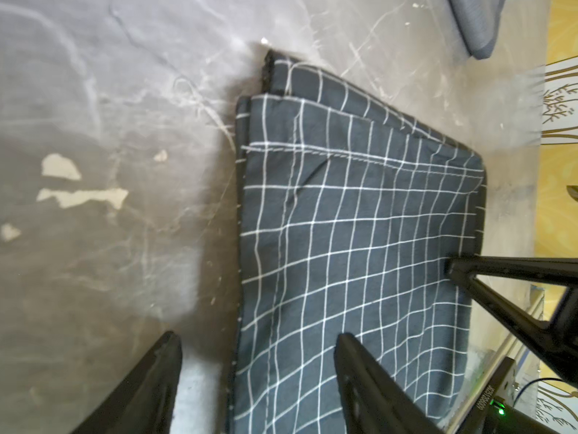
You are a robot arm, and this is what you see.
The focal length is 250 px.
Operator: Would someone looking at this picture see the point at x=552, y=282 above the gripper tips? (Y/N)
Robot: Y.
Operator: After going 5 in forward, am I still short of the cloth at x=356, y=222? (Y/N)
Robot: N.
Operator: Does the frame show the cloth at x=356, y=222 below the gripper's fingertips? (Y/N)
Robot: N.
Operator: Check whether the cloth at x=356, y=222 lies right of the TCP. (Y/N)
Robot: Y.
